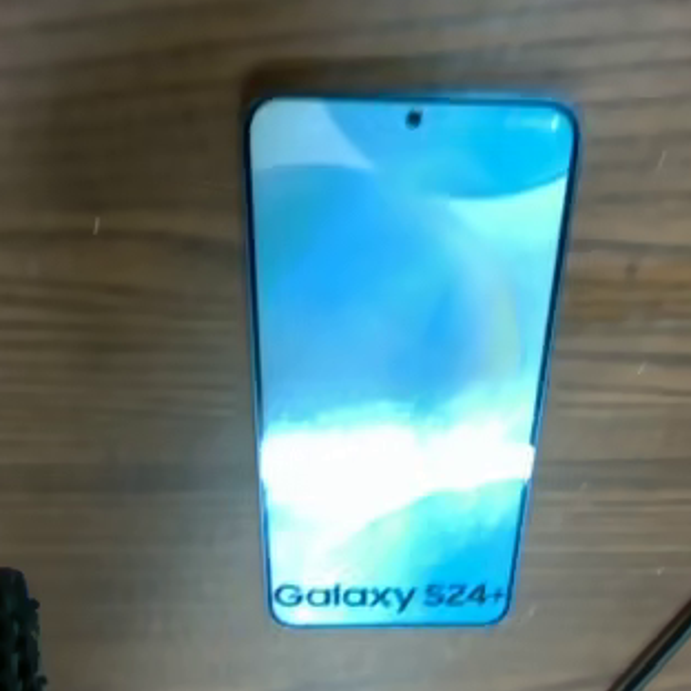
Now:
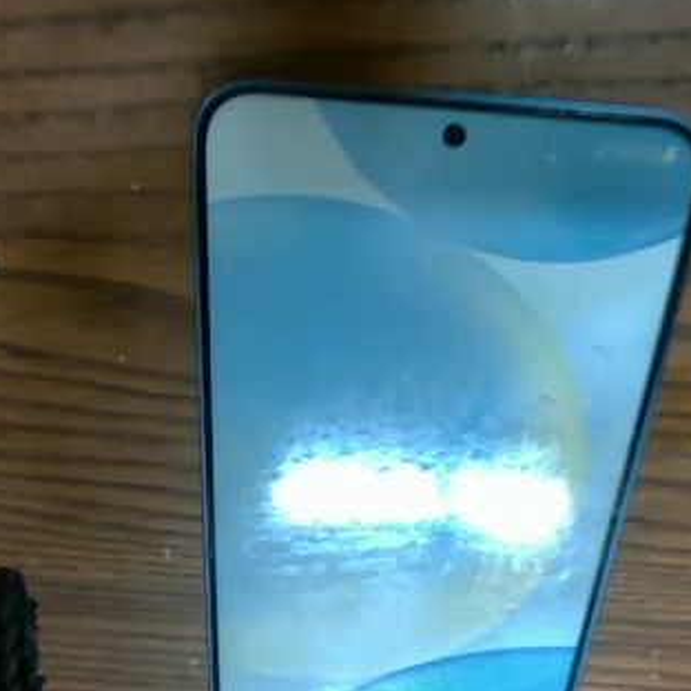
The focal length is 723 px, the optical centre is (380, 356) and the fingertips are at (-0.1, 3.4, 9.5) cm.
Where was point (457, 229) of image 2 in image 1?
[420, 181]
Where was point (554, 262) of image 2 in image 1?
[486, 197]
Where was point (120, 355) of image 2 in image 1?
[189, 288]
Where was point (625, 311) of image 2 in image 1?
[534, 235]
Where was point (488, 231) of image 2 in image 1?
[441, 181]
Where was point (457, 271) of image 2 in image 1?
[423, 216]
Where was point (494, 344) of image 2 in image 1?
[450, 265]
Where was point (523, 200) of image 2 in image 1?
[462, 159]
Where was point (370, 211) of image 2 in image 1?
[363, 174]
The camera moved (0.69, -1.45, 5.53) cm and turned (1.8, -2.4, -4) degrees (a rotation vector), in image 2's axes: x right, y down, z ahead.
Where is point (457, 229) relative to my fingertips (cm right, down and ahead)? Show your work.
Match in image 1: (420, 181)
Lens distortion: small
Corrected for the turn = (420, 181) rotated by (-1.8, 2.4, 4) degrees = (461, 209)
Parallax in y = 209 - 229 = -20 px
Pixels from centre = 209 - 356 = -147 px
Depth = (focal length * move down - pixels from centre * move ahead) / parallax = (723 * (-1.45) - (-147) * 5.53) / (-20) = (-1048.35 - (-812.91)) / (-20) = -235.44 / (-20) = 11.8 cm
Right of the camera = (x - centre x) * depth / focal length = (457 - 380) * 11.8 / 723 = 1.3 cm
Down from the camera = (y - centre y) * depth / focal length = (229 - 356) * 11.8 / 723 = -2.1 cm
Offset = (right, down, depth) - fingertips = (1.3, -2.1, 11.8) - (-0.1, 3.4, 9.5) = (1.4, -5.5, 2.3) cm
Between the fingers? no
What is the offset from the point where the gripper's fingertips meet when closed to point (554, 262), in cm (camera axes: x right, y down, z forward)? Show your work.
Match in image 1: (486, 197)
Lens distortion: small
Corrected for the turn = (486, 197) rotated by (-1.8, 2.4, 4) degrees = (526, 228)
Parallax in y = 228 - 262 = -34 px
Pixels from centre = 228 - 356 = -128 px
Depth = (focal length * move down - pixels from centre * move ahead) / parallax = (723 * (-1.45) - (-128) * 5.53) / (-34) = (-1048.35 - (-707.84)) / (-34) = -340.51 / (-34) = 10.0 cm
Right of the camera = (x - centre x) * depth / focal length = (554 - 380) * 10.0 / 723 = 2.4 cm
Down from the camera = (y - centre y) * depth / focal length = (262 - 356) * 10.0 / 723 = -1.3 cm
Offset = (right, down, depth) - fingertips = (2.4, -1.3, 10.0) - (-0.1, 3.4, 9.5) = (2.5, -4.7, 0.5) cm
Between the fingers? no
